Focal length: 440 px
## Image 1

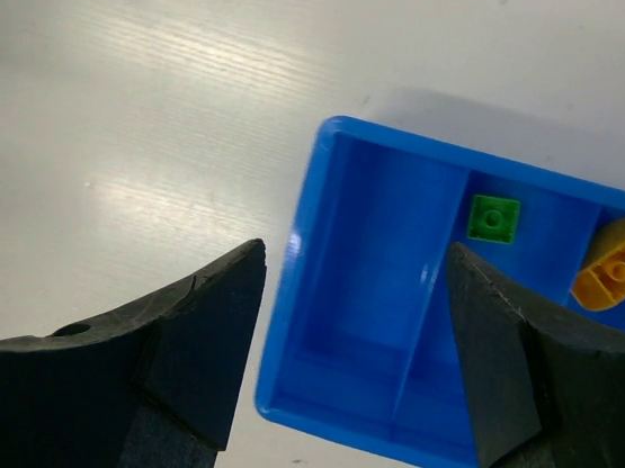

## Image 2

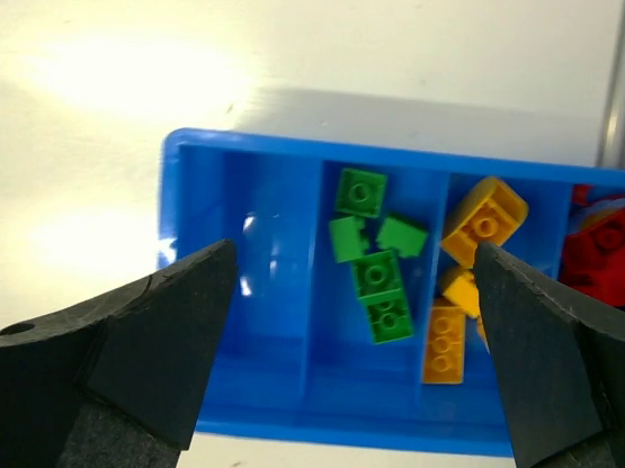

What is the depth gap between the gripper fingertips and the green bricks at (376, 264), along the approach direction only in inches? 3 inches
